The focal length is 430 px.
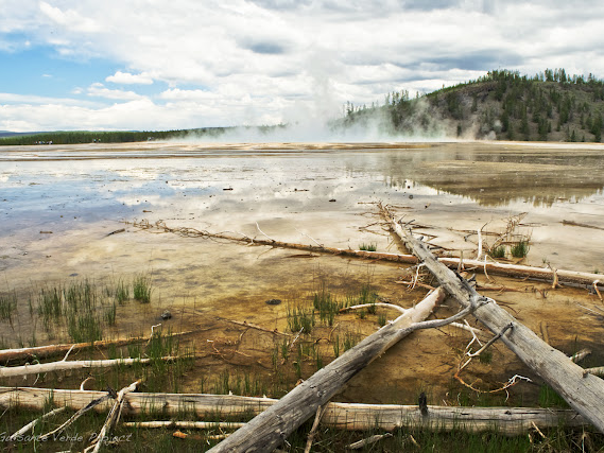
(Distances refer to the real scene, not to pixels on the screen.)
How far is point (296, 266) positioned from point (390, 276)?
5.50ft

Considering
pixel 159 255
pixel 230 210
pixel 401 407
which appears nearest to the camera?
pixel 401 407

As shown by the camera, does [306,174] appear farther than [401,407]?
Yes

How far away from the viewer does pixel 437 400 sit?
147 inches

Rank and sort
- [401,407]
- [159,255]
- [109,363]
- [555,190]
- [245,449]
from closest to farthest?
[245,449]
[401,407]
[109,363]
[159,255]
[555,190]

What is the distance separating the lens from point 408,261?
7.73 metres

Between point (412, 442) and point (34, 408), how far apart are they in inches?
119

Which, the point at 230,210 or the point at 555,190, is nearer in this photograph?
the point at 230,210

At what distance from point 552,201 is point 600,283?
8.61m

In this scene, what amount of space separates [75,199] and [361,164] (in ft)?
59.3

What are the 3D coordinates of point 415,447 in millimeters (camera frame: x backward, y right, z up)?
(-3093, 817, -1586)

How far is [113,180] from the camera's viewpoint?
21.3 metres

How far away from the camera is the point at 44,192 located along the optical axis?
58.1ft

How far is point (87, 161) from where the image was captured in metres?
35.1

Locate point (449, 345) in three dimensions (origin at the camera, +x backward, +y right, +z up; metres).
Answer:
(-4.84, 1.66, -1.34)

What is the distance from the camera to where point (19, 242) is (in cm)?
972

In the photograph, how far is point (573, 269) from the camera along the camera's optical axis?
7075 mm

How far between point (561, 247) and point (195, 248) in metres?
7.38

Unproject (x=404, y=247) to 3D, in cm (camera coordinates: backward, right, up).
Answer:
(-883, 211, -43)

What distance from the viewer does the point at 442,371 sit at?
4273mm

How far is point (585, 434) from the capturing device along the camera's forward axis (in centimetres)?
297

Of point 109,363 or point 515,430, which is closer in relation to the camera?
point 515,430

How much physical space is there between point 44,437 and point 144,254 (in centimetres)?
580
